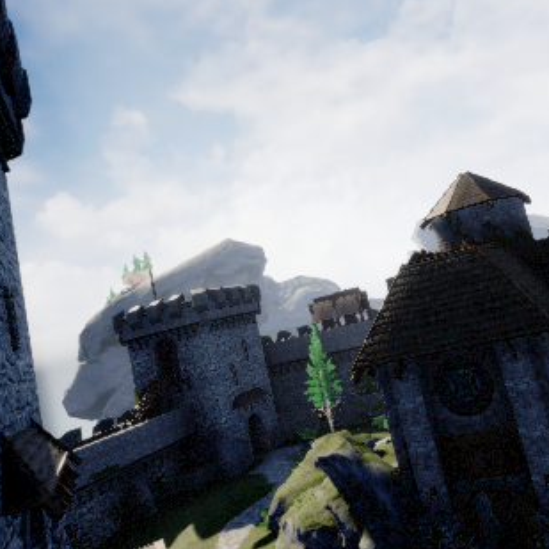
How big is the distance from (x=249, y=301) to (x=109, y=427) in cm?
1830

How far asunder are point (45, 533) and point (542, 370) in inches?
579

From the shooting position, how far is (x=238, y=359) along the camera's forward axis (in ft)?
199

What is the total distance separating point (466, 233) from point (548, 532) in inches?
651

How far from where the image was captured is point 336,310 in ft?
216

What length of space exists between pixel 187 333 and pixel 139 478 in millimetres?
13486

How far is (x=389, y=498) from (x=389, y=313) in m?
6.34

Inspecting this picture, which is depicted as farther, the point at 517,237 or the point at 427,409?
the point at 517,237

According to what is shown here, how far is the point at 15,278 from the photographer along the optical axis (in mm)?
17394

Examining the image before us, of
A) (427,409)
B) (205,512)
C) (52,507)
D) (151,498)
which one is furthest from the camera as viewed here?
(151,498)

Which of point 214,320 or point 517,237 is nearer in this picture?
point 517,237

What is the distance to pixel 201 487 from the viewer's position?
176ft

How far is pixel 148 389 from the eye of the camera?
60.5m

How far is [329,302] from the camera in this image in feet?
221

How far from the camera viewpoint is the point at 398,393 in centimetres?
2019

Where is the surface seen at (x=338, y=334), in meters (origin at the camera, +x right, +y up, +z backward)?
(7.56, -6.51, -64.84)

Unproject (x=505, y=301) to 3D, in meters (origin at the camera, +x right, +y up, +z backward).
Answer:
(7.84, -0.85, -18.63)

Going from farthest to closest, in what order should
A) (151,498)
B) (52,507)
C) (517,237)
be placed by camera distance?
1. (151,498)
2. (517,237)
3. (52,507)

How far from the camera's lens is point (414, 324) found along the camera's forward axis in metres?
20.2

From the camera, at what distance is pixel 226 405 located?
5726 cm

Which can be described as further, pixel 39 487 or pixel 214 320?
pixel 214 320

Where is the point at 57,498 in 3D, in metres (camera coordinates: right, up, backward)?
(-4.15, -4.30, -12.31)

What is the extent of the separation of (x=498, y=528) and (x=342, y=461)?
6.64 m
